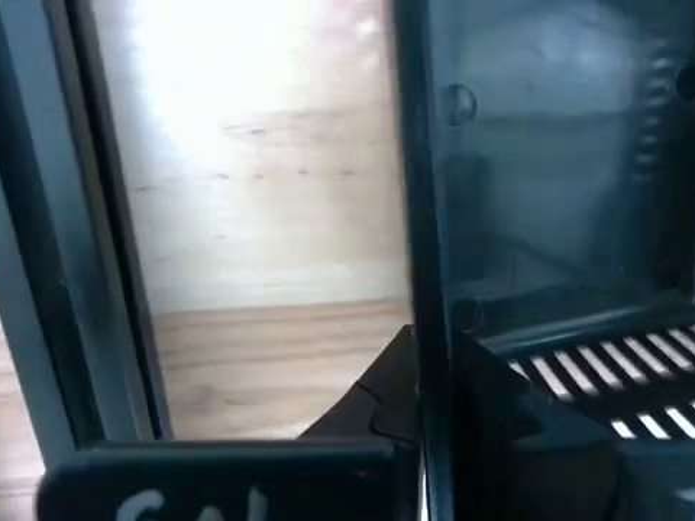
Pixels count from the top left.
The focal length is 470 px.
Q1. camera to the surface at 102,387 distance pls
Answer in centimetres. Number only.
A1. 10.8

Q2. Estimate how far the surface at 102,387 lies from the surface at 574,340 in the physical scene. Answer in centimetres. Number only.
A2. 12.1

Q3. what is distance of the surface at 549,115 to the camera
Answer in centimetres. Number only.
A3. 11.6

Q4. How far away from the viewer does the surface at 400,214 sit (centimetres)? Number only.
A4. 12.1

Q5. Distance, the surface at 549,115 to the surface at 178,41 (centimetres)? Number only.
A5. 8.9

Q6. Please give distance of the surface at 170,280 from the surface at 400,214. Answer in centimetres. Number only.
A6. 6.0

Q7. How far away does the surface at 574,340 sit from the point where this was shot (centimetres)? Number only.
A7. 12.9

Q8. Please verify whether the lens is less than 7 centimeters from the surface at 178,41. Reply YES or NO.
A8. NO

